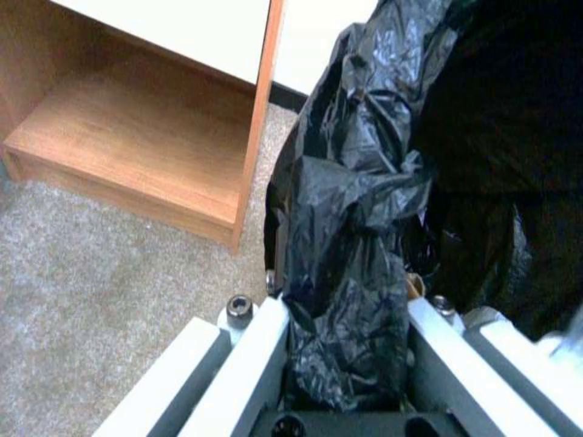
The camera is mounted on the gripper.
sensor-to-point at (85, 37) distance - 23.3 inches
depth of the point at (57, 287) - 17.9 inches
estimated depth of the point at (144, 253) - 20.4 inches
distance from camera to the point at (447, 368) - 2.8 inches
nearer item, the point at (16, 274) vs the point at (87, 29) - the point at (16, 274)
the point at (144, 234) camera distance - 21.0 inches
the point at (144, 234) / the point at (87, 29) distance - 13.5 inches
